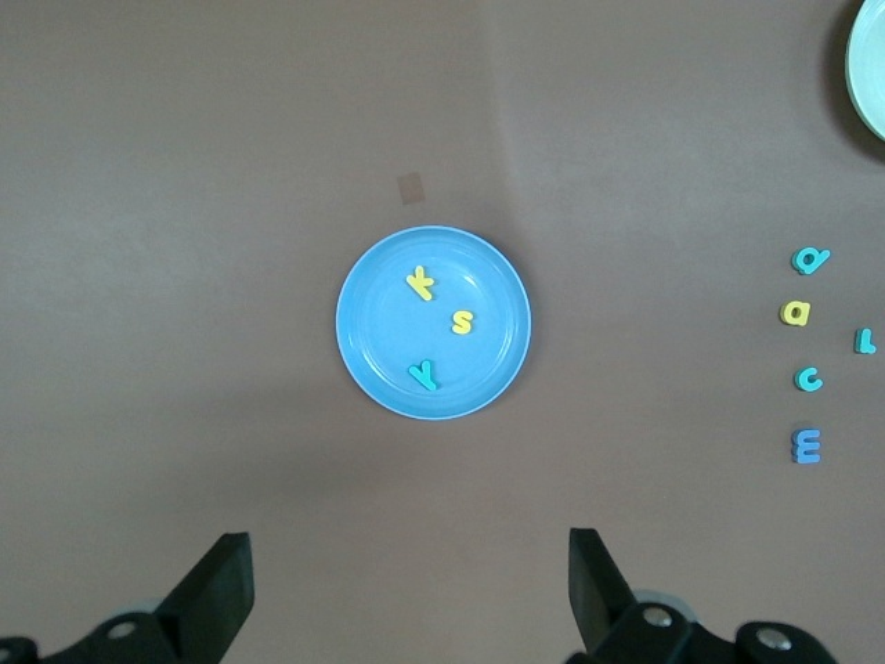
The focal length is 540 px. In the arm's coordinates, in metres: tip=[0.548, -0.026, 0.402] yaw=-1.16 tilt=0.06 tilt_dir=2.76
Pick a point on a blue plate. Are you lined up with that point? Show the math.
Blue plate: pixel (434, 346)
Spot straight below the gripper: (453, 348)
Error right in the picture ≈ -0.018 m
Error up in the picture ≈ 0.003 m
Picture right, in the arm's axes = (cos(yaw), sin(yaw)) = (cos(-1.16), sin(-1.16)) = (0.399, -0.917)
Picture up, in the arm's axes = (-sin(yaw), cos(yaw)) = (0.917, 0.399)
Move = error right × picture right + error up × picture up = -0.018 × (0.399, -0.917) + 0.003 × (0.917, 0.399) = (-0.004, 0.018) m
Target = tip + move = (0.548, -0.026) + (-0.004, 0.018) = (0.544, -0.008) m
Length of the move = √((-0.004)² + 0.018²) = 0.018 m
Lined up (within 0.02 m)? 0.018 < 0.02, so yes
